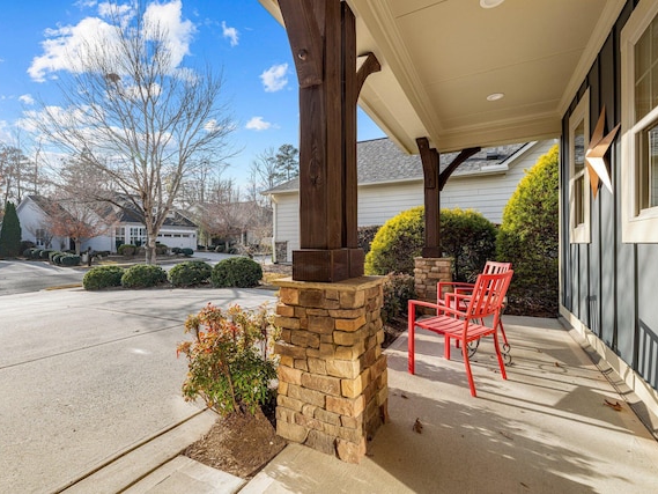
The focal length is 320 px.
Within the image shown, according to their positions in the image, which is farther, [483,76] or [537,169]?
[537,169]

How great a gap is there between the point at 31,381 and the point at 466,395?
3.51 metres

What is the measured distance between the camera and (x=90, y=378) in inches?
104

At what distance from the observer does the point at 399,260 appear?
6.25m

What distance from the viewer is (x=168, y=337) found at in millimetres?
3883

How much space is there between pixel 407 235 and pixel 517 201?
195cm

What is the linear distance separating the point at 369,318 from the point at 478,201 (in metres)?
8.36

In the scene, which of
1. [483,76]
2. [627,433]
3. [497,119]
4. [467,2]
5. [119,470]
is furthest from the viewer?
[497,119]

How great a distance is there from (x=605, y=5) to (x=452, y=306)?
2.91 metres

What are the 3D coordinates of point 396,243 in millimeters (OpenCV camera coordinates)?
(1304, -68, 6301)

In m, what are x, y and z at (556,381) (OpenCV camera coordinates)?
(1.87, 1.11, 2.69)

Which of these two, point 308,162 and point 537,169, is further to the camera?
point 537,169

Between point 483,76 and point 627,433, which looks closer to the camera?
point 627,433

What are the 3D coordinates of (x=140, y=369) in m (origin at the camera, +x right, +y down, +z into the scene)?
(-1.71, 1.11, 2.86)

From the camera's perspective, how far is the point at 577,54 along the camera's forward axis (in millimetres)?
3301

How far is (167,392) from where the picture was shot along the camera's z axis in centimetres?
242

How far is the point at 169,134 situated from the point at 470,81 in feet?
31.4

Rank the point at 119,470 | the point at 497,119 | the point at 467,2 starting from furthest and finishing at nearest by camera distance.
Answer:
1. the point at 497,119
2. the point at 467,2
3. the point at 119,470

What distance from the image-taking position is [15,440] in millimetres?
1800

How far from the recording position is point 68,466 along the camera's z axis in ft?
5.20

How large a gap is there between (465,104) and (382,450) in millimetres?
4381

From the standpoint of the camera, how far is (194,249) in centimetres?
2970

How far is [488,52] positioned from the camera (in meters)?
3.23
